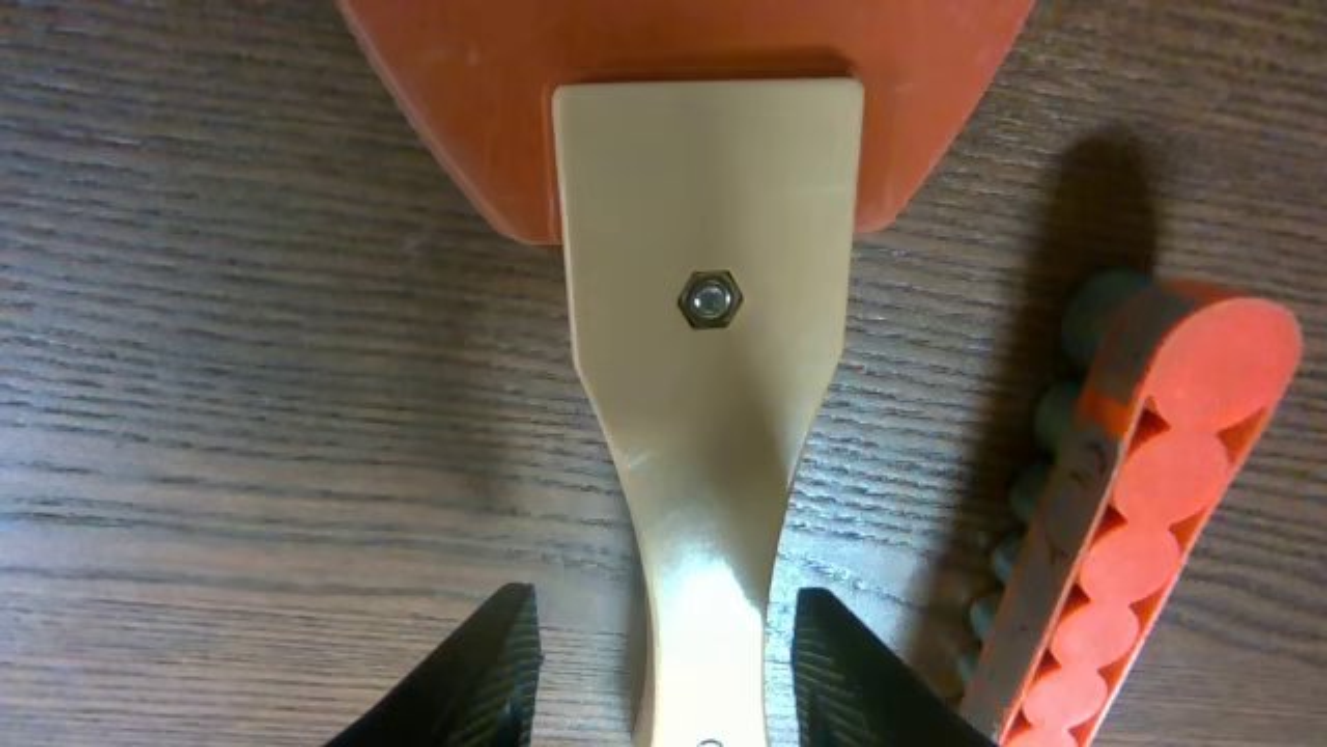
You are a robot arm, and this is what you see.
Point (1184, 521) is 2.2cm above the table.
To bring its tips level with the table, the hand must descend 1.9cm.
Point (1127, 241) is 0.0cm above the table.
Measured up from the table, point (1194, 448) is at 2.3cm.
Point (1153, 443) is 2.3cm above the table.
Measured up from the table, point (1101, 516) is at 2.0cm.
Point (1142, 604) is 2.1cm above the table.
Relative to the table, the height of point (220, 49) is 0.0cm.
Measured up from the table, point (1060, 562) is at 2.0cm.
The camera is 9.5cm above the table.
